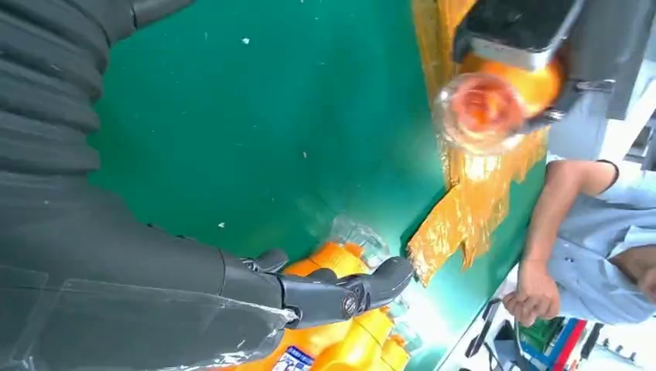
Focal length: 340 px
What depth would a depth sensor at the camera report for the surface at x=338, y=157?
Answer:
about 30 cm
What depth would a depth sensor at the camera report for the surface at x=505, y=350?
Answer:
about 102 cm
What depth would a depth sensor at the camera report for the surface at x=437, y=18?
Answer:
about 32 cm
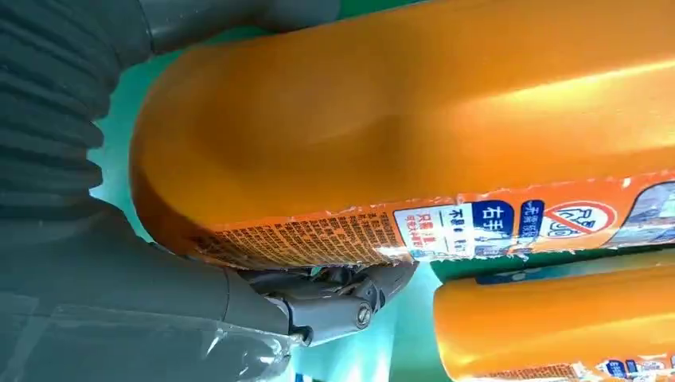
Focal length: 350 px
What depth would a depth sensor at the camera report for the surface at x=214, y=182?
Answer:
about 9 cm
What depth would a depth sensor at the camera report for the surface at x=560, y=48?
Answer:
about 7 cm
What depth would a depth sensor at the camera report for the surface at x=501, y=64?
Answer:
about 7 cm
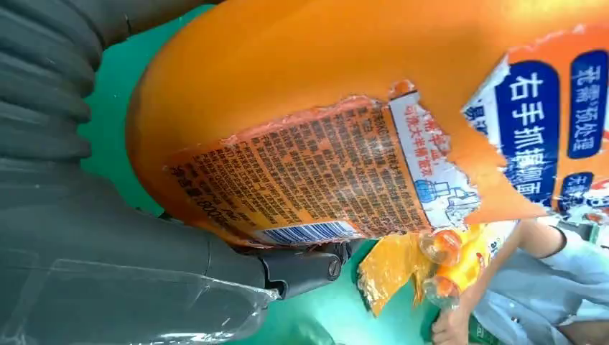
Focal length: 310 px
What depth would a depth sensor at the camera report for the surface at x=169, y=29?
Answer:
about 20 cm
What depth would a depth sensor at the camera report for the surface at x=351, y=291?
Answer:
about 42 cm
What depth would a depth sensor at the camera report for the surface at x=560, y=318?
Answer:
about 75 cm
